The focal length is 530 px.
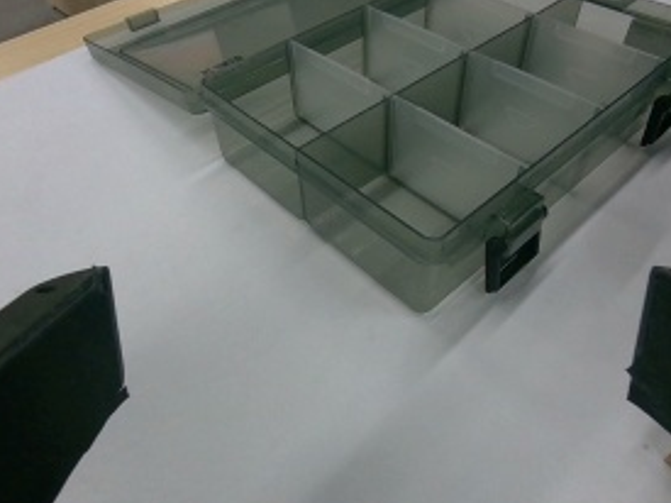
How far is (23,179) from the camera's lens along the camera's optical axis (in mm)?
249

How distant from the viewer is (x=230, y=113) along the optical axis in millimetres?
210

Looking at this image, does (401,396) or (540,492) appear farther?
(401,396)

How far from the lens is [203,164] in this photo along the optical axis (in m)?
0.251

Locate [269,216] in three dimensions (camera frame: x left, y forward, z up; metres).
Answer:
(0.028, 0.227, 0.015)

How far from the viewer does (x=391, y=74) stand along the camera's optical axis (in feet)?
0.881

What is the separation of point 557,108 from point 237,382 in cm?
16.0

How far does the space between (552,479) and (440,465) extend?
32mm

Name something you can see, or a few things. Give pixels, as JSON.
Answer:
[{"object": "open compartment box", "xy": [452, 111]}]

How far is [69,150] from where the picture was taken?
0.862ft

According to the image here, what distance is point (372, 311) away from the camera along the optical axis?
0.193 meters

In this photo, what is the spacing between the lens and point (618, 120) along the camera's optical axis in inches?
8.11

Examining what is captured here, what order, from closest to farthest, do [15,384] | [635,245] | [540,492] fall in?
[15,384]
[540,492]
[635,245]

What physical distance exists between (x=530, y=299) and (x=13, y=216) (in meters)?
0.220

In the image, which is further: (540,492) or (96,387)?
(540,492)

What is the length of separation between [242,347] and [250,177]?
0.086 meters

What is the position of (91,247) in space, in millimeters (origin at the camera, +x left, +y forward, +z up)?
(101, 218, 1)

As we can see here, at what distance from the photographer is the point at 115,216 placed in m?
0.230
